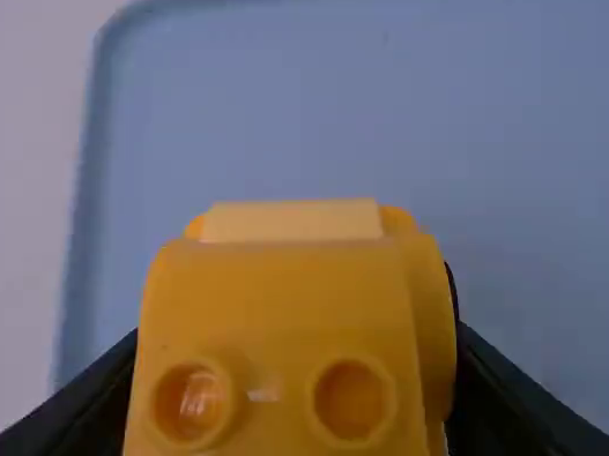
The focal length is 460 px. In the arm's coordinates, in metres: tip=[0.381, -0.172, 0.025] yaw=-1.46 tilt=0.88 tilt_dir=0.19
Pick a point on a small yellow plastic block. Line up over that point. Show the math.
Small yellow plastic block: pixel (296, 328)
Spot straight below the gripper: (305, 350)
Offset right in the picture ≈ 0.002 m
Offset up in the picture ≈ 0.001 m
Picture right, in the arm's axes = (cos(yaw), sin(yaw)) = (cos(-1.46), sin(-1.46)) = (0.111, -0.994)
Picture up, in the arm's axes = (-sin(yaw), cos(yaw)) = (0.994, 0.111)
Move = offset right × picture right + offset up × picture up = 0.002 × (0.111, -0.994) + 0.001 × (0.994, 0.111) = (0.001, -0.002) m
Target = tip + move = (0.381, -0.172) + (0.001, -0.002) = (0.382, -0.174) m
Distance to move = √(0.001² + (-0.002)²) = 0.002 m
Lined up before moving (within 0.02 m)? 0.002 < 0.02, so yes
